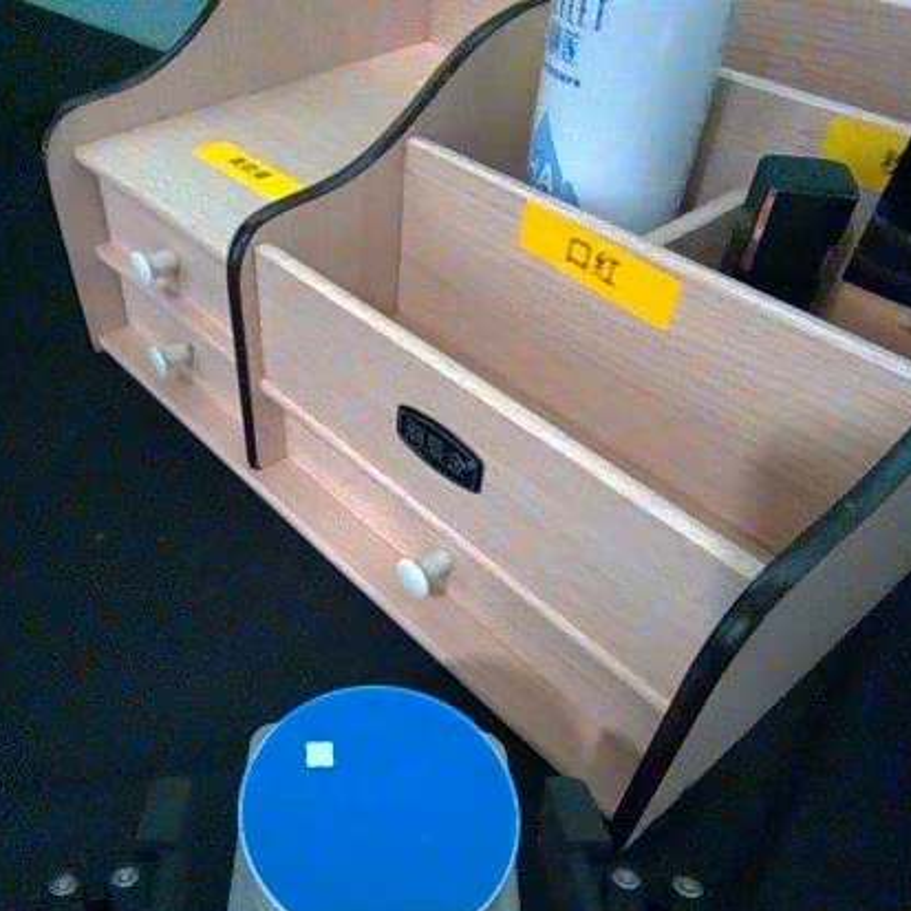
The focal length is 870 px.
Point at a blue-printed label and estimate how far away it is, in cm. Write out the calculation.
Pixel: (631, 91)
Edge pixels: (540, 92), (705, 120)
Size in the image = sqrt((705 - 540)**2 + (120 - 92)**2) = 167 px
Physical size ~ 4.3 cm
Distance = focal length * physical size / size in the image = 870 * 4.3 / 167 = 22.4 cm
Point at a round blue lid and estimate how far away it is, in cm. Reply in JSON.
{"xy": [378, 823], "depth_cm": 16.2}
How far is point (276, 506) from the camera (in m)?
0.293
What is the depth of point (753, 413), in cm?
20.5
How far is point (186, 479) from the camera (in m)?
0.311
